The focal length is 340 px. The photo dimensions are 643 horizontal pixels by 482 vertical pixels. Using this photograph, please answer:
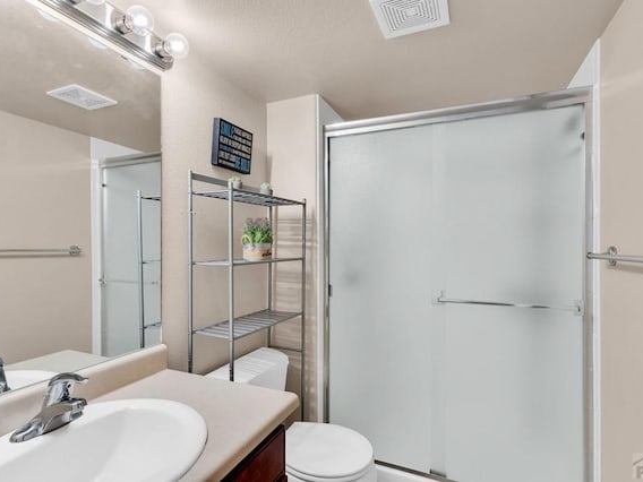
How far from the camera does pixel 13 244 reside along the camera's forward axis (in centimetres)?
89

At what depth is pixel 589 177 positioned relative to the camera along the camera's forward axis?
1.52 m

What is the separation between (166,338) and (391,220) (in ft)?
4.08

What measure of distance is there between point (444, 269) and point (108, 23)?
1.74 metres

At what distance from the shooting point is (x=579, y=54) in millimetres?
1569

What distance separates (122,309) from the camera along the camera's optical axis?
47.5 inches

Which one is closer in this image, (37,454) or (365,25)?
(37,454)

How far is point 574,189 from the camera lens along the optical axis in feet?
5.11

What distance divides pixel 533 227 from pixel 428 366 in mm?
854

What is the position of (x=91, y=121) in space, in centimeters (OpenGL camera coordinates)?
(-75, 39, -109)

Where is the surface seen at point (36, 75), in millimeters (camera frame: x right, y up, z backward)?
(-830, 483, -973)

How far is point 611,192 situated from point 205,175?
1716mm

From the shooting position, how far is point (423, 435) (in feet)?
5.88

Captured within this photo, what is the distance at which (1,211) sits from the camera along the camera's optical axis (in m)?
0.86

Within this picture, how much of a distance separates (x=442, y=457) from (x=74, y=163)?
2.07m

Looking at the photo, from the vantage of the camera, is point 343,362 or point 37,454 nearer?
point 37,454

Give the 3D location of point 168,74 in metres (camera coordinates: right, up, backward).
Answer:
(-0.65, 0.70, -1.42)

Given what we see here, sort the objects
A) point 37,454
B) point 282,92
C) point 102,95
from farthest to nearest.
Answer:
point 282,92 → point 102,95 → point 37,454

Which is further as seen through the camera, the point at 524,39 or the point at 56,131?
the point at 524,39

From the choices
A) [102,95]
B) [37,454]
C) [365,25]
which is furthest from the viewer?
[365,25]

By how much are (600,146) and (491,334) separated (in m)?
0.95

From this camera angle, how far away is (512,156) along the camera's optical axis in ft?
5.40

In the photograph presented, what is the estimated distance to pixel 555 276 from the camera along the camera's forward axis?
1.59 m
